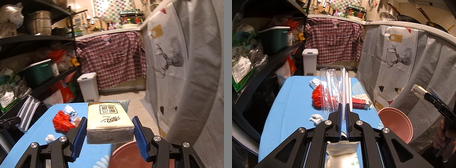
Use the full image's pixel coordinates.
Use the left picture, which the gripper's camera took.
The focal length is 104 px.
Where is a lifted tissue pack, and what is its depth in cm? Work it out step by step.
Position in the image: (110, 122)
Edge pixels: (87, 122), (132, 122)
Apparent size = 132 − 87 = 45 px
Real size ≈ 5.0 cm
Distance = focal length × real size ÷ apparent size = 104 × 5.0 ÷ 45 = 11.6 cm
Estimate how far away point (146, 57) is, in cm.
99.7
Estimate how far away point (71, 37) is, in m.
1.031
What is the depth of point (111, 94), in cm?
141.4
